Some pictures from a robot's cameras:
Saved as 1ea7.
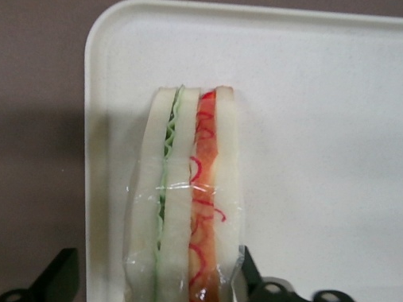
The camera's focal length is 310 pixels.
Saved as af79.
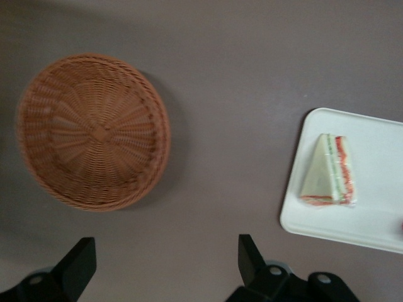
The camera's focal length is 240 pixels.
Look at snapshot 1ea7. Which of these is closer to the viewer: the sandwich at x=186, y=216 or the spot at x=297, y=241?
The sandwich at x=186, y=216
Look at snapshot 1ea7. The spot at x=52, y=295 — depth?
119 mm
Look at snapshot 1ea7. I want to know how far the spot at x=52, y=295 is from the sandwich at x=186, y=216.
61 mm
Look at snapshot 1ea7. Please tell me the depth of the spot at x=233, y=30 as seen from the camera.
193 mm
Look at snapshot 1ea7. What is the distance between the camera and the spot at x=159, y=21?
190 mm
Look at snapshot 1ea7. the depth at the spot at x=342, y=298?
100 mm
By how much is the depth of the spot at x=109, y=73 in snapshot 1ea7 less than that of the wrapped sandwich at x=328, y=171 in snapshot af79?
242 mm
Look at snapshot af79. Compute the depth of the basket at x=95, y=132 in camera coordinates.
489 mm
